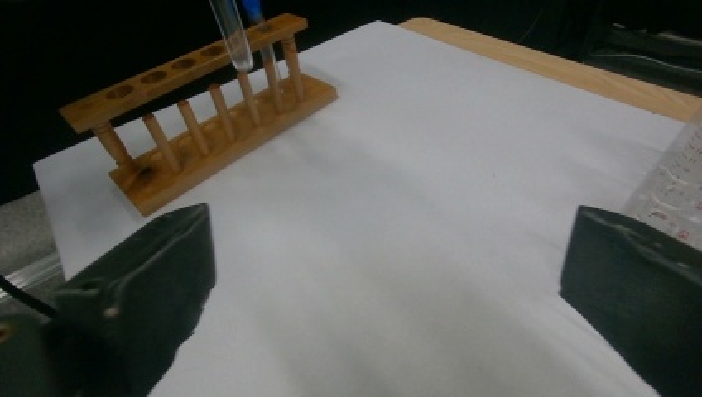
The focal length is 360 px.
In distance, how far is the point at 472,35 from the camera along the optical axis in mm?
558

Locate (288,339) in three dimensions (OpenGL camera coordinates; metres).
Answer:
(-0.039, -0.089, -0.225)

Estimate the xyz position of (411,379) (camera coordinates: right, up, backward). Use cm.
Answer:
(3.4, -10.3, -20.2)

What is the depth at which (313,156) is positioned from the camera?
35.2 centimetres

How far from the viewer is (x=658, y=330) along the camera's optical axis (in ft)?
0.217

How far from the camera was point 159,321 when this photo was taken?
66 mm

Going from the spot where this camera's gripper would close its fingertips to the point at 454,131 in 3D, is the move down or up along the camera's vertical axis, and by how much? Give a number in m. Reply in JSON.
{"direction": "up", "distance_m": 0.073}

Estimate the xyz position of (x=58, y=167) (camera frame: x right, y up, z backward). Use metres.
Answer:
(-0.309, 0.032, -0.378)

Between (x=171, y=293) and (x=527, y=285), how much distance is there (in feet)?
0.752

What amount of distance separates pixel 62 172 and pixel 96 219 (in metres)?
0.102

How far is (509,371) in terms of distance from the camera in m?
0.201

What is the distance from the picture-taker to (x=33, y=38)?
78.8 cm

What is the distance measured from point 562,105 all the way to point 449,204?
0.630 ft

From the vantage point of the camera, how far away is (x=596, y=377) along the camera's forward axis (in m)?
0.194

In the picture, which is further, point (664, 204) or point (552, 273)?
point (552, 273)

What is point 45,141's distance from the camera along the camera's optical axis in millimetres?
922

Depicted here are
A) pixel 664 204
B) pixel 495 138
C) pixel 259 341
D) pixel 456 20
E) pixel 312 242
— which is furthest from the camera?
pixel 456 20

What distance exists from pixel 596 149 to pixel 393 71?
9.66 inches

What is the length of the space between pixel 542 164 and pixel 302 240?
8.56 inches

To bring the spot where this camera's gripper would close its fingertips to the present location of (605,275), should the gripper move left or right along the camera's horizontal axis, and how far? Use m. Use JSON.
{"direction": "right", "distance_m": 0.045}

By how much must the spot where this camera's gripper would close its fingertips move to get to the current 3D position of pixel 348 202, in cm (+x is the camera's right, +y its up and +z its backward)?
(-1.0, 0.2, -19.2)

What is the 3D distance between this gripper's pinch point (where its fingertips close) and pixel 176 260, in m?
0.061

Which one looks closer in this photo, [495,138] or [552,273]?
[552,273]

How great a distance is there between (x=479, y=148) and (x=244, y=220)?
0.731 feet

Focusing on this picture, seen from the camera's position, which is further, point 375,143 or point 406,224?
point 375,143

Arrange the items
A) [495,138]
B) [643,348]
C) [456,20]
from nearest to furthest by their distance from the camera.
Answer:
[643,348]
[495,138]
[456,20]

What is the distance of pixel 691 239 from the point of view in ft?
0.558
